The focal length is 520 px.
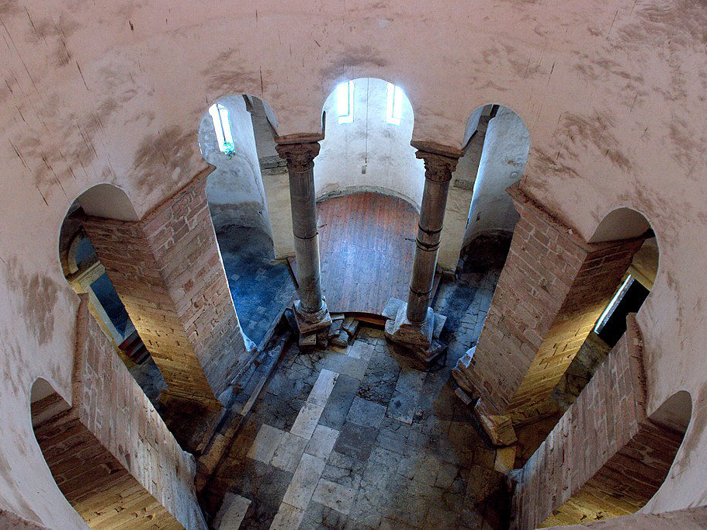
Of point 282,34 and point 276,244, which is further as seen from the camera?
point 276,244

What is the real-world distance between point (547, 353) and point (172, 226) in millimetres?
4935

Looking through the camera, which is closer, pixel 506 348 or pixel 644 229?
pixel 644 229

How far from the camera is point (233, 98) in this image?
8730 millimetres

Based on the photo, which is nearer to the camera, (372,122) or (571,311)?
(571,311)

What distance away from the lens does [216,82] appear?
550 cm

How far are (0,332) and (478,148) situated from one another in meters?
7.02

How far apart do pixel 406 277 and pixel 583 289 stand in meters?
4.89

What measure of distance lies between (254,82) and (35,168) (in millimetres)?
2470

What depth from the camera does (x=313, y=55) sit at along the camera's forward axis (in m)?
5.64

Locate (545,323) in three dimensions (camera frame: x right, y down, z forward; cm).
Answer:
(232, 71, 625)

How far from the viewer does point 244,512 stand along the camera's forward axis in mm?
7203

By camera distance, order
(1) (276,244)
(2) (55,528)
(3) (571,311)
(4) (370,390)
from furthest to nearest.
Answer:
(1) (276,244)
(4) (370,390)
(3) (571,311)
(2) (55,528)

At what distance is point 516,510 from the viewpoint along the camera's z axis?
6833 millimetres

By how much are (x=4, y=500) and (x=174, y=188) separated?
386 cm

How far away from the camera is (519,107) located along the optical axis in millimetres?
5332

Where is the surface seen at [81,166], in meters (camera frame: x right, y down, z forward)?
(-2.46, -0.89, 4.67)

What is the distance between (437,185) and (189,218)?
10.3ft

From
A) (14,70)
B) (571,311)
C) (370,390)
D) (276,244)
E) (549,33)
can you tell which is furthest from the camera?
(276,244)

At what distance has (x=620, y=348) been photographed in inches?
194

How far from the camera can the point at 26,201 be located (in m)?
4.09

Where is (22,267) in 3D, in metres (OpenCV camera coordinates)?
(-2.53, 0.02, 3.95)

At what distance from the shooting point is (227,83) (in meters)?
5.58
